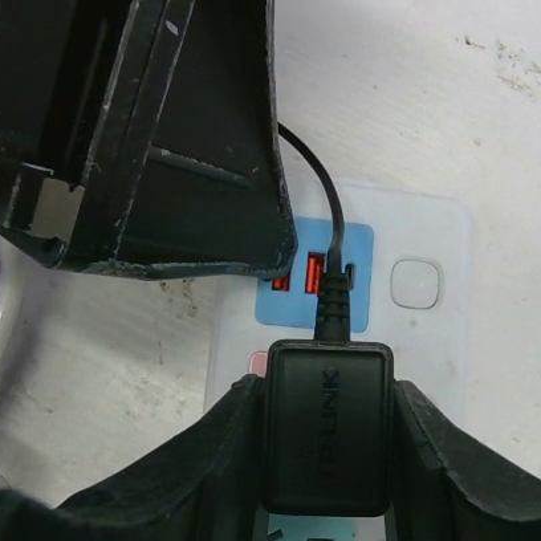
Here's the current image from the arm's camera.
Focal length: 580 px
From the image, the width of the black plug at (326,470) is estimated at 2.4 cm.
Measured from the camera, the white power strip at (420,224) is 18.3 cm away.
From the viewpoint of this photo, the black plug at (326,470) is 11.1 cm away.
